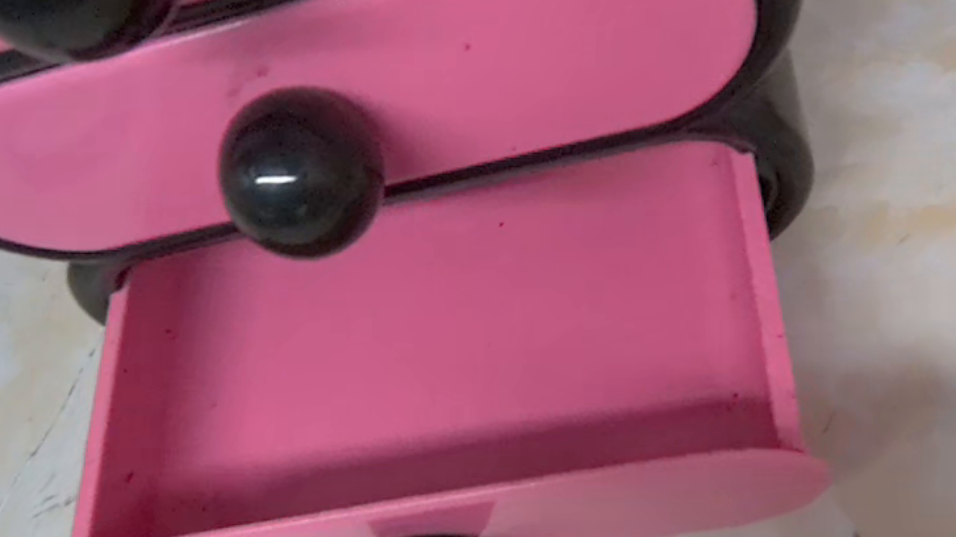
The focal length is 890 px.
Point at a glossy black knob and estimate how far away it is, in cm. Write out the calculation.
Pixel: (297, 169)
Endpoints: (218, 173), (383, 173)
Span in pixels = 383 − 218 = 165 px
Physical span ≈ 3.1 cm
Depth = focal length × physical span / span in pixels = 890 × 3.1 / 165 = 16.7 cm
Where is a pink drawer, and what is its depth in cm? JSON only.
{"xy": [517, 377], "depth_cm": 23.4}
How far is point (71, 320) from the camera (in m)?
0.31
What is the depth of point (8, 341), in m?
0.31
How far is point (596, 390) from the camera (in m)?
0.23
